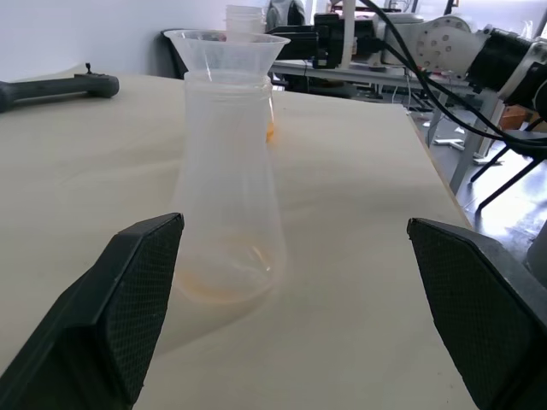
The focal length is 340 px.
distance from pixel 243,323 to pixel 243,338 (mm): 10
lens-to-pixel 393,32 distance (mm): 345
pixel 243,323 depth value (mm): 182
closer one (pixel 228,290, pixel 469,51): pixel 228,290
